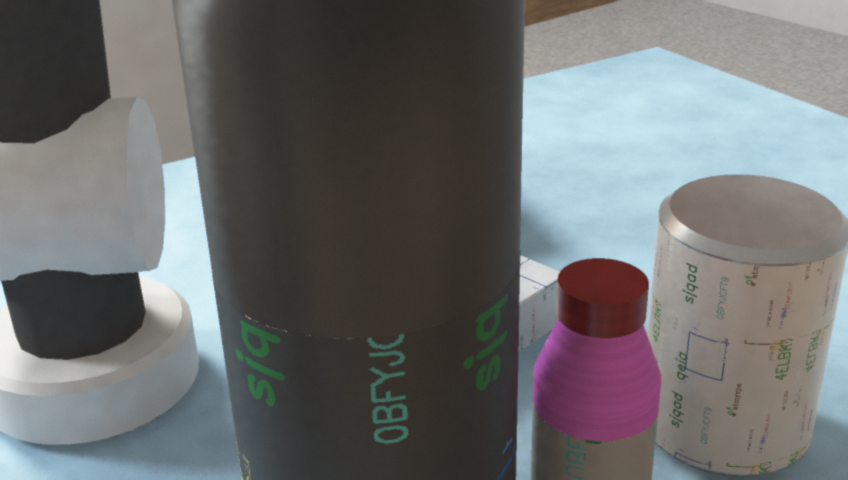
Distance from camera to the can near [743, 319]: does it exceed 70 centimeters? (yes/no)
no
Estimate how far from the lens the bottle near [596, 378] is.
about 33.7 centimeters
checking depth order, the surface at [239, 341] or the surface at [167, 296] nearer the camera?
the surface at [239, 341]
Could you estimate how far the surface at [333, 447] is from the camera?
about 27.3 centimeters
From the viewpoint of this shot, is the surface at [263, 218] under 20 centimeters away? (yes/no)
no
